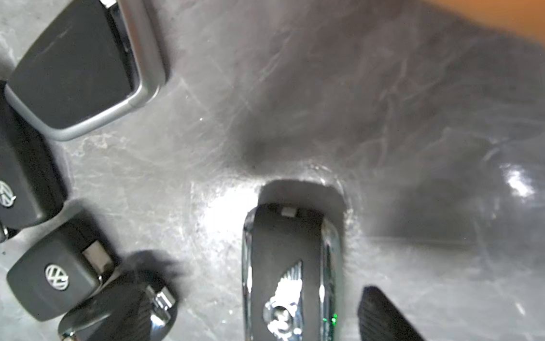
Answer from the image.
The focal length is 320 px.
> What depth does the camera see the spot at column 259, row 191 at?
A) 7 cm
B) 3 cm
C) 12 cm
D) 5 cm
C) 12 cm
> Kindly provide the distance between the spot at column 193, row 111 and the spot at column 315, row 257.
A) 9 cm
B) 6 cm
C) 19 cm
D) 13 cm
B) 6 cm
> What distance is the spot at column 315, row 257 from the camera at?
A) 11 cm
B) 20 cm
A) 11 cm
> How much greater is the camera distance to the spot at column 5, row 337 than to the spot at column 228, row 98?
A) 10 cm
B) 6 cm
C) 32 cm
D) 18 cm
A) 10 cm
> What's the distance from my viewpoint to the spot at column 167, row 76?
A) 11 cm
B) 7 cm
A) 11 cm
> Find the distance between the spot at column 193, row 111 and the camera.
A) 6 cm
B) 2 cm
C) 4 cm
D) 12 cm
D) 12 cm
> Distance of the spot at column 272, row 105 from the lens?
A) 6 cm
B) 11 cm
B) 11 cm
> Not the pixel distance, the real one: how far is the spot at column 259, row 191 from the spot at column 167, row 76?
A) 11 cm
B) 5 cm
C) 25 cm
B) 5 cm
